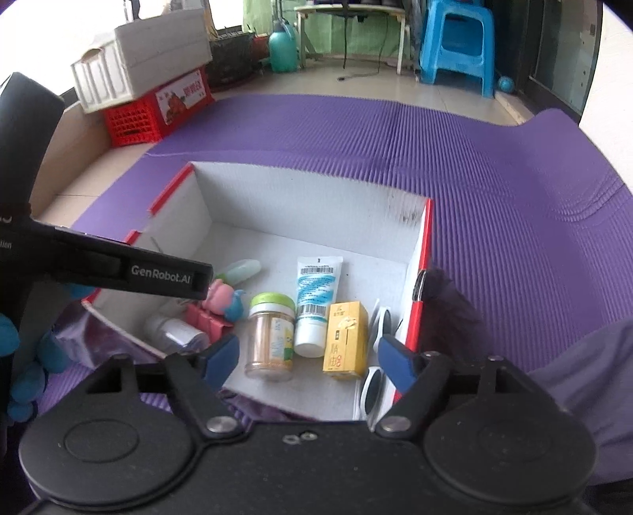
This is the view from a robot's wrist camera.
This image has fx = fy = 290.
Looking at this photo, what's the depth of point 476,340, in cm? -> 27.0 cm.
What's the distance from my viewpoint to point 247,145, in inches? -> I'd estimate 23.9 in.
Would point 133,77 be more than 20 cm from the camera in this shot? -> yes
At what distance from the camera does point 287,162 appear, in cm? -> That's 54.1 cm.
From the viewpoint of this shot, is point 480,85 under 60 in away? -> yes
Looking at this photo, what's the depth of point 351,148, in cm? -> The depth is 56.9 cm.
